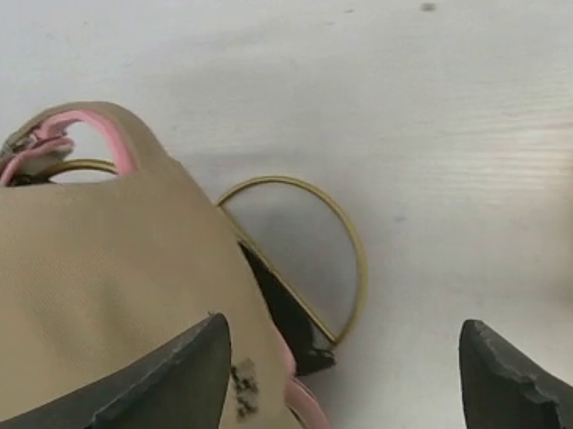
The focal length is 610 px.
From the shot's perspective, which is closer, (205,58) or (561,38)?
(561,38)

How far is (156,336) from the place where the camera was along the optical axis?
235 millimetres

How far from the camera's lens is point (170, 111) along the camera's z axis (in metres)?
0.496

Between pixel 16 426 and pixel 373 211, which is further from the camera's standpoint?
pixel 373 211

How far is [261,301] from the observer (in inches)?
10.22

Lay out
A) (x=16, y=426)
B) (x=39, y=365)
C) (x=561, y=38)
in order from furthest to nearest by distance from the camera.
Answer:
1. (x=561, y=38)
2. (x=39, y=365)
3. (x=16, y=426)

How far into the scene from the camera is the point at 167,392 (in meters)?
0.107

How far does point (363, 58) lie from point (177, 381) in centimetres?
34.8

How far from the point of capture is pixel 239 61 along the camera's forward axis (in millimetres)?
466

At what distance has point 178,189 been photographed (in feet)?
0.850

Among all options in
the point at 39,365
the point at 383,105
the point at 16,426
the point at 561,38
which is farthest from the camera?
the point at 383,105

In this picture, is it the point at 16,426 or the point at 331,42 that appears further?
the point at 331,42

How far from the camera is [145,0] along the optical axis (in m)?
0.501

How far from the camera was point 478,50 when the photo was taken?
0.388 metres

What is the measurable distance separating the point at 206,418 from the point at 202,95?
37.8 cm

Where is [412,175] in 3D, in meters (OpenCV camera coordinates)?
(0.086, -0.026, 0.410)

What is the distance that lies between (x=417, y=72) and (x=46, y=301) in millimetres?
277

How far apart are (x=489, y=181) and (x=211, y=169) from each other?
21.0 centimetres

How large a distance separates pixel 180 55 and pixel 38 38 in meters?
0.142

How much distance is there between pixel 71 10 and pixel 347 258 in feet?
1.009

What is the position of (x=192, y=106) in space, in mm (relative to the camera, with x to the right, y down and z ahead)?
(-69, -81, 486)

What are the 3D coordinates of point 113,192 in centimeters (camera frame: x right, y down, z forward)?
(-6.6, -0.8, 24.8)

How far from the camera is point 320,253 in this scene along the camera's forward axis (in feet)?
1.454
